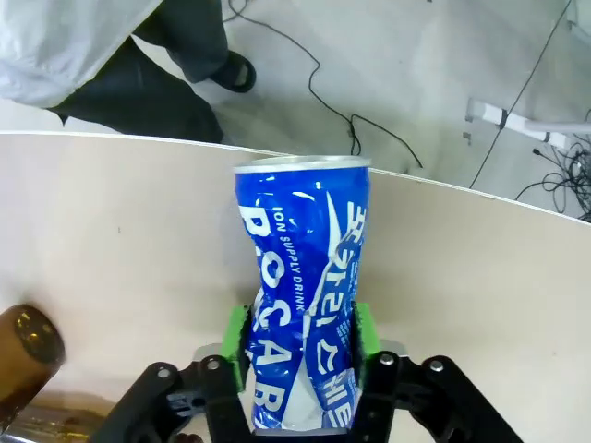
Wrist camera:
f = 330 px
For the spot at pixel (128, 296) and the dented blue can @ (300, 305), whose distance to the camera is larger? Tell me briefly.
Looks like the spot at pixel (128, 296).
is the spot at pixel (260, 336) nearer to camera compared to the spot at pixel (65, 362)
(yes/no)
Yes.
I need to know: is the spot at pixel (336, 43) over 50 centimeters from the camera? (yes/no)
Yes.
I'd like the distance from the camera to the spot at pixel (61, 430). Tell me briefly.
The depth is 15.5 centimeters.
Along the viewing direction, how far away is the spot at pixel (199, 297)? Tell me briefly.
Its depth is about 17.1 centimeters.
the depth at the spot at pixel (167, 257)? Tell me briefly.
The depth is 16.5 centimeters.
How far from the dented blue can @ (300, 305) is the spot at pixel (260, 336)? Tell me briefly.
Best guess: 2.2 centimeters.
